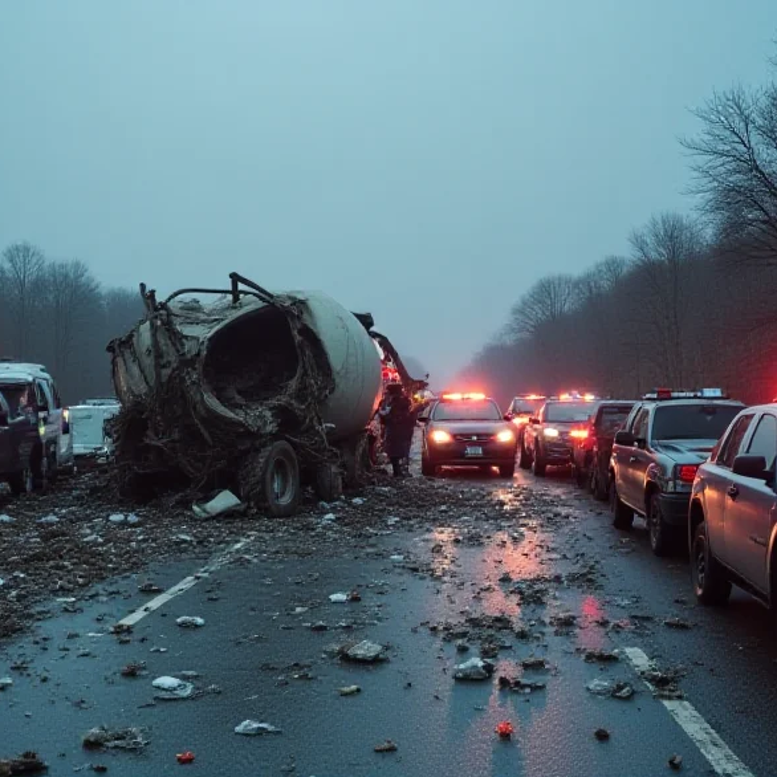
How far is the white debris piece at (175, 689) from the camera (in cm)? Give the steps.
Edges: (152, 687), (194, 687)
Physical size: about 25.8 cm
Size in the image = 194 - 152 = 42 px
Focal length: about 1010 px
Distance = focal length * physical size / size in the image = 1010 * 25.8 / 42 = 620.4 cm
